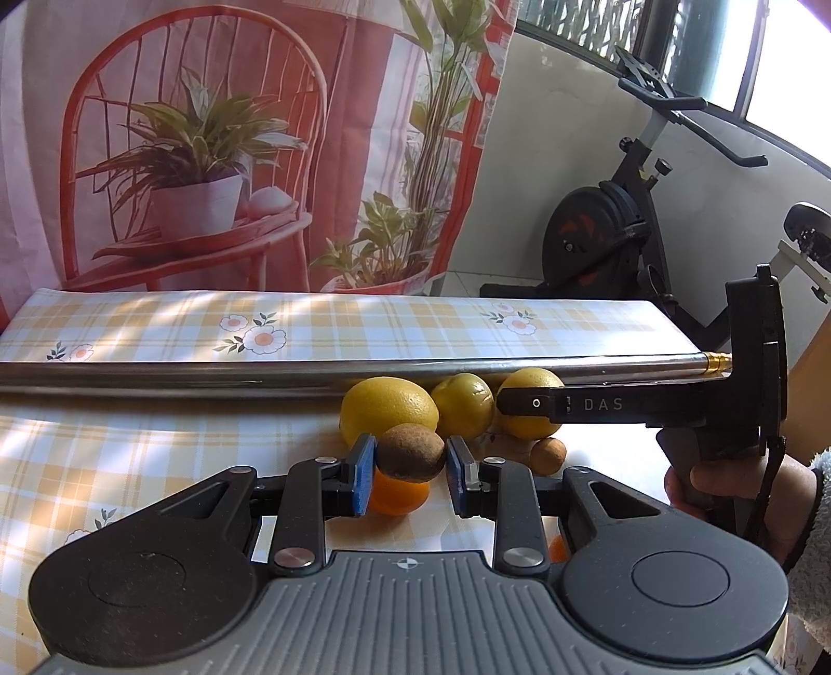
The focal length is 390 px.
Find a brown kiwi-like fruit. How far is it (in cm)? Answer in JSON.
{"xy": [411, 450], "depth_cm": 14.1}
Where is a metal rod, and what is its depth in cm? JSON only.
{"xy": [275, 378], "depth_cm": 26.1}
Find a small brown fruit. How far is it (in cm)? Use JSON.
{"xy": [546, 458], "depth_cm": 25.7}
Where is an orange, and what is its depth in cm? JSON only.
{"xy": [390, 498], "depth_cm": 21.0}
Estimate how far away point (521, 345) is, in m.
0.392
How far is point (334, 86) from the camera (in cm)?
50.2
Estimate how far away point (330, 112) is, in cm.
53.3
